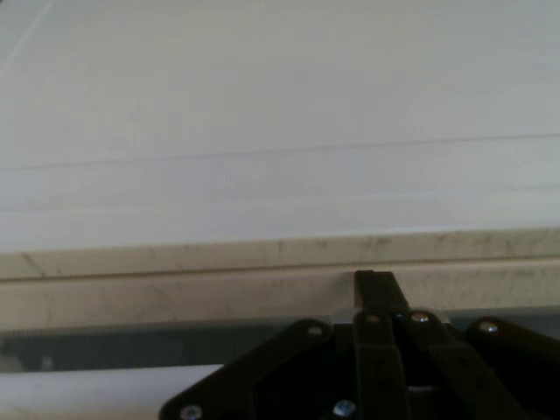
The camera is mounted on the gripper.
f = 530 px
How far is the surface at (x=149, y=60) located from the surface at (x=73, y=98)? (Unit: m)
Approximately 0.051 m

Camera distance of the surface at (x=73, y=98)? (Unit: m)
Approximately 0.278 m

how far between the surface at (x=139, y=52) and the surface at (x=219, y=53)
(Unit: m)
Approximately 0.048 m

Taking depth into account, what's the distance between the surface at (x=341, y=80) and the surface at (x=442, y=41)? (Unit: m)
Approximately 0.074 m

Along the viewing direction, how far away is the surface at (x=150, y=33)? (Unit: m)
Approximately 0.334 m

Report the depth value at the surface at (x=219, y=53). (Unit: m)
Approximately 0.310 m

